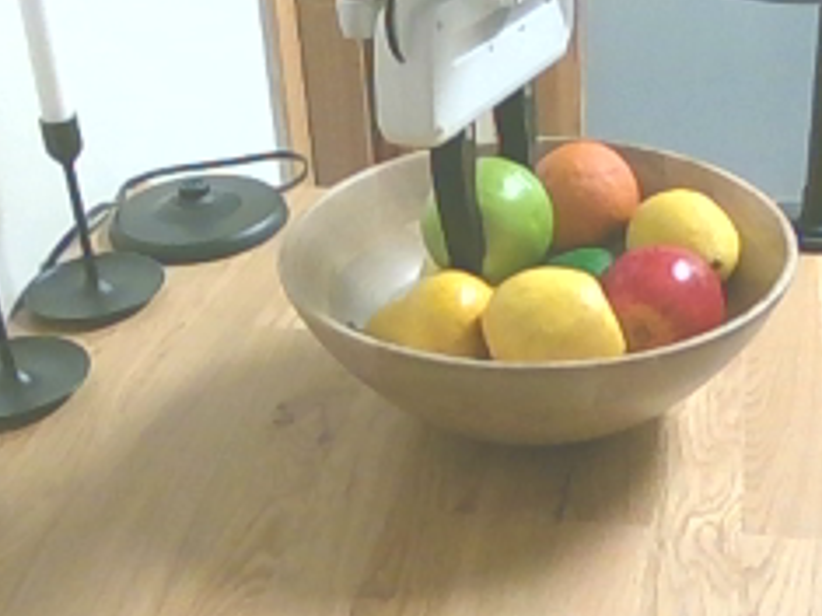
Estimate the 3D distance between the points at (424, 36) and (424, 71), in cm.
1.8
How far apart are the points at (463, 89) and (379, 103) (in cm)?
4.9
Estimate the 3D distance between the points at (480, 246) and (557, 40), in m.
0.15
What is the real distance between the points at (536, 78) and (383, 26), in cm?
16.2
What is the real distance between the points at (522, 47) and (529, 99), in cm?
4.5
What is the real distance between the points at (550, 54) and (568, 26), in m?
0.03
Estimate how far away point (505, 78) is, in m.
0.80
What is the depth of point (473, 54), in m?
0.76
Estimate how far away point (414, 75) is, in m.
0.72
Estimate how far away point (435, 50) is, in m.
0.72
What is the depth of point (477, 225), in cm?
80.8
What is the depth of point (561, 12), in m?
0.86
